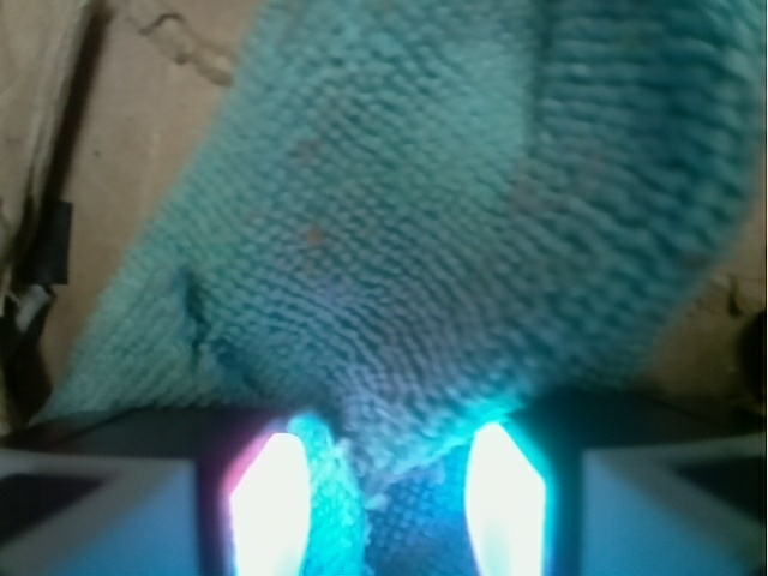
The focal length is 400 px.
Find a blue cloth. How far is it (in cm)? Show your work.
Location: (447, 213)
Endpoints: (221, 111), (651, 346)
Span in pixels = sqrt((651 - 221)**2 + (346 - 111)**2) = 490 px
Actual span ~ 6.6 cm
Distance from the camera = focal length * actual span / span in pixels = 400 * 6.6 / 490 = 5.4 cm
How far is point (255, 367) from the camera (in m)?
0.06
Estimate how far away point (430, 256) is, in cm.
5.3
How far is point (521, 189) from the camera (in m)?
0.05
